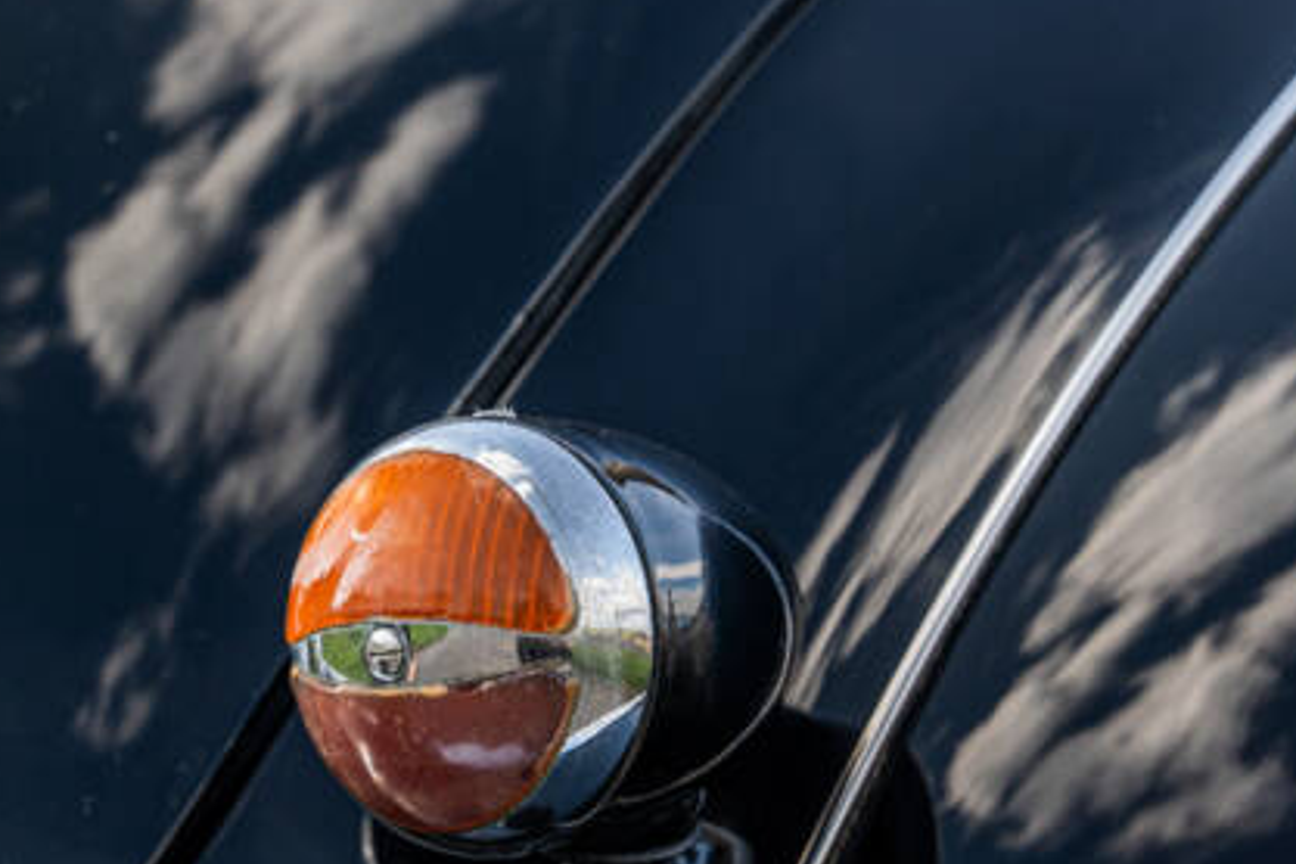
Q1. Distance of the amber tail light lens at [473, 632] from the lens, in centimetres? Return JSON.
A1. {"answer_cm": 77.2}

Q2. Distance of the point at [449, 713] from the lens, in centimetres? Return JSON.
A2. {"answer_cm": 77.3}

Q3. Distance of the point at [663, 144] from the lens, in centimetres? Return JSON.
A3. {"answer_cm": 89.0}

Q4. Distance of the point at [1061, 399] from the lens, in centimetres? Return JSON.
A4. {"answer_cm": 81.3}

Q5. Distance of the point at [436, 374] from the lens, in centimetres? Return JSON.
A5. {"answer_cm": 87.2}

